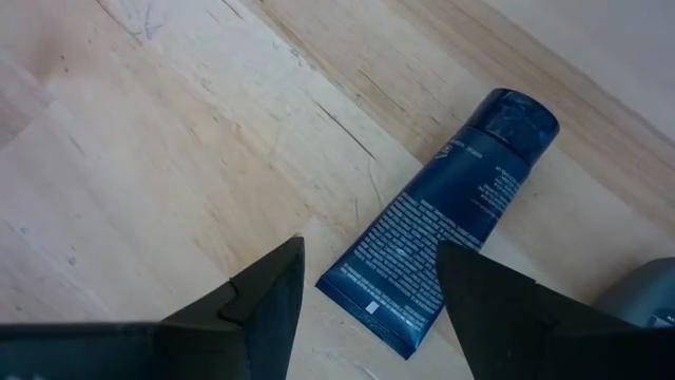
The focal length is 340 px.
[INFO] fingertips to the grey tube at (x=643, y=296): right by 0.106 m, down by 0.026 m, forward by 0.012 m
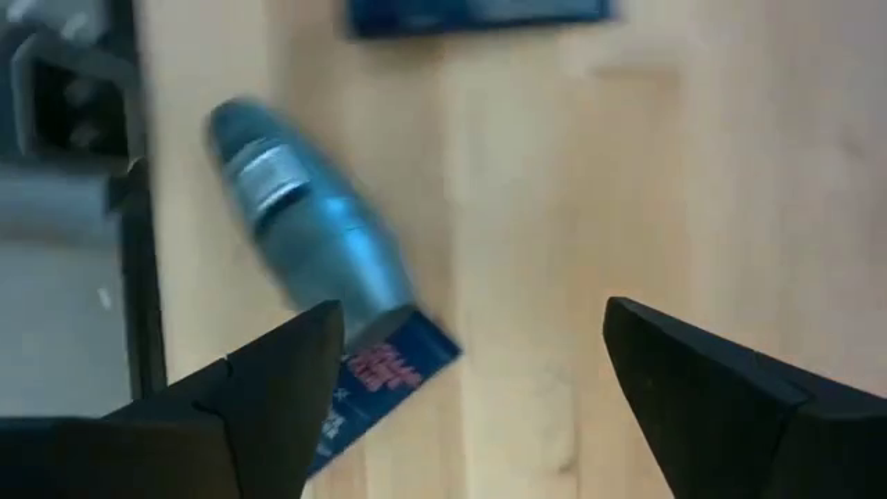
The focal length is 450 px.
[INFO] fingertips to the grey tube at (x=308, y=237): left by 0.055 m, up by 0.006 m, forward by 0.046 m
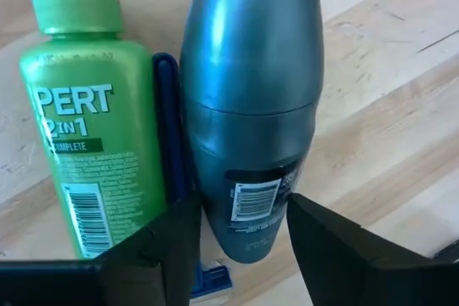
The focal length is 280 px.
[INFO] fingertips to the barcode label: right by 0.002 m, up by 0.007 m, back by 0.010 m
